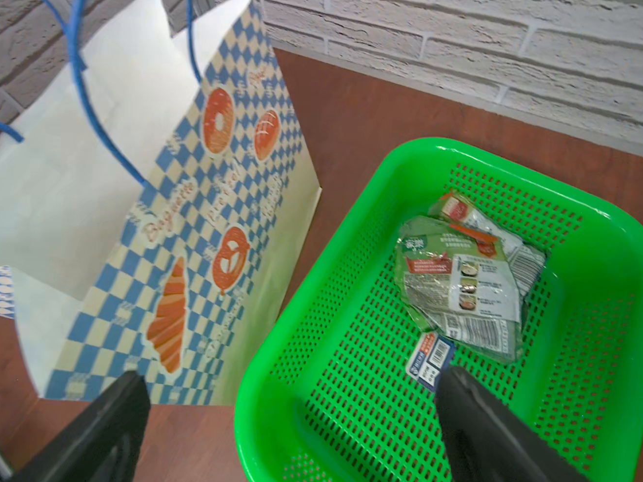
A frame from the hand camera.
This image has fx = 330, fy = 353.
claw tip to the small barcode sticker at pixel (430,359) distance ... 0.321 metres.
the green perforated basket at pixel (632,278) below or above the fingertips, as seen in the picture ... Above.
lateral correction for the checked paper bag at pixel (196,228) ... Left.
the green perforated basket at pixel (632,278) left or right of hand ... Right.
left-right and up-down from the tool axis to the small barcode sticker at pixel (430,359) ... Right: 0.145 metres, then down: 0.216 metres.
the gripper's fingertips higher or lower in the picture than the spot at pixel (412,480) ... Higher.
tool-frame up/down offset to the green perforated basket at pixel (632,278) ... Down: 0.105 metres.
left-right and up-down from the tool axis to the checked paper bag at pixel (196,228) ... Left: 0.072 metres, then down: 0.033 metres.
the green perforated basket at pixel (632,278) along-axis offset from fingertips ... 0.180 metres.
